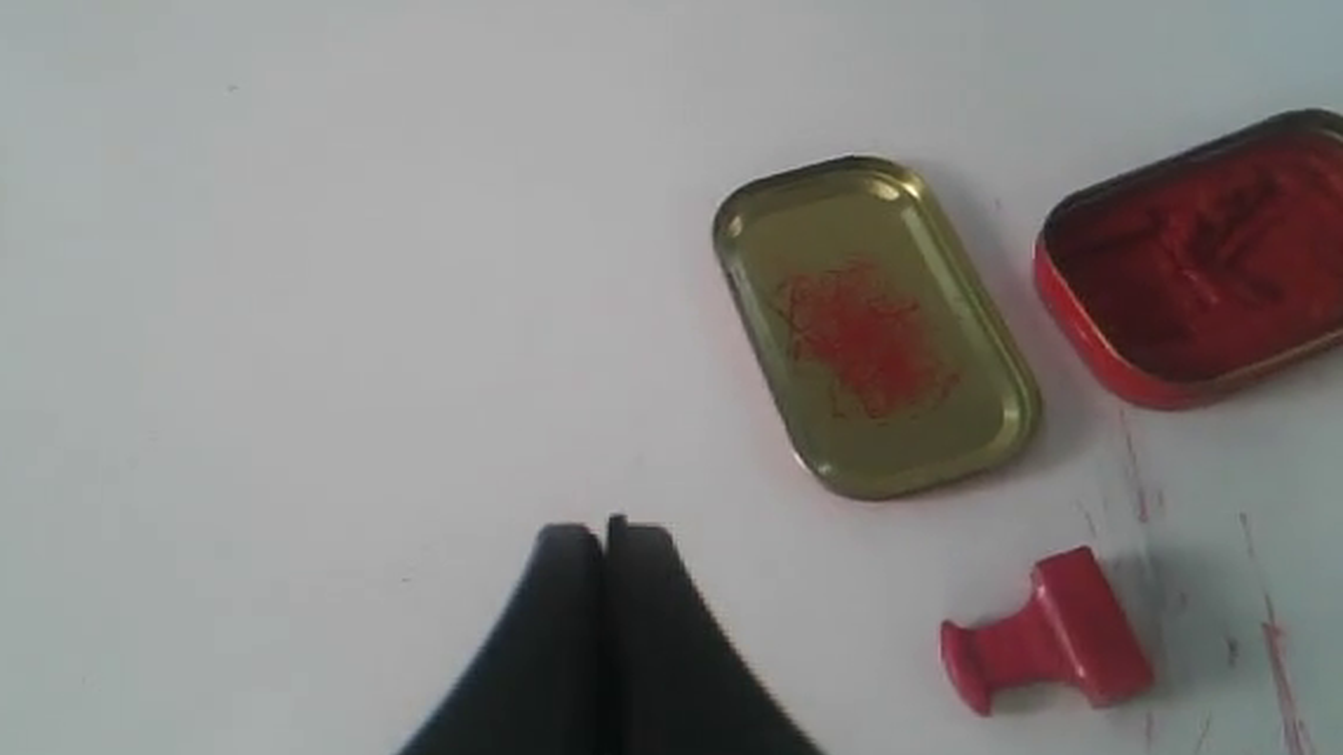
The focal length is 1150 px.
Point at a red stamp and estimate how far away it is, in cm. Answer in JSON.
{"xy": [1050, 636], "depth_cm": 34.5}
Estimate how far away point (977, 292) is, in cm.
41.8
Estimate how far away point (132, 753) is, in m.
0.368
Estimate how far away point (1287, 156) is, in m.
0.425
